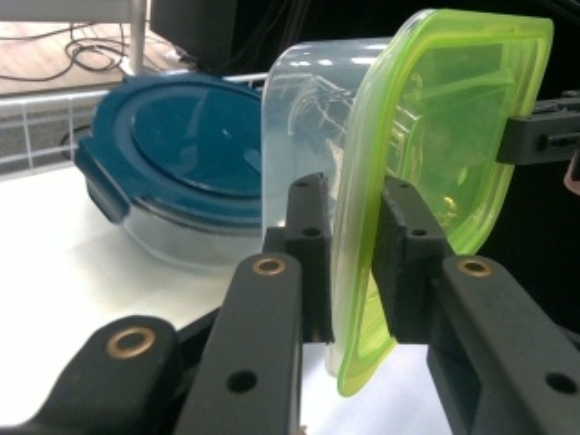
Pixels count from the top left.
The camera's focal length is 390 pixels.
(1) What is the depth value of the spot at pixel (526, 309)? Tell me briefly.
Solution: Its depth is about 6 cm.
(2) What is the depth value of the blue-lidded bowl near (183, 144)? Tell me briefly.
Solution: Its depth is about 24 cm.
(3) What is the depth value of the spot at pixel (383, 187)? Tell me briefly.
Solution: Its depth is about 10 cm.
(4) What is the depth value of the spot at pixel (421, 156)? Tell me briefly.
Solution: Its depth is about 18 cm.
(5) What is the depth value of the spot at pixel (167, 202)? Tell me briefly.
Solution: Its depth is about 21 cm.
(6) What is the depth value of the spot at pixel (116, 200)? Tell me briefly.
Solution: Its depth is about 21 cm.
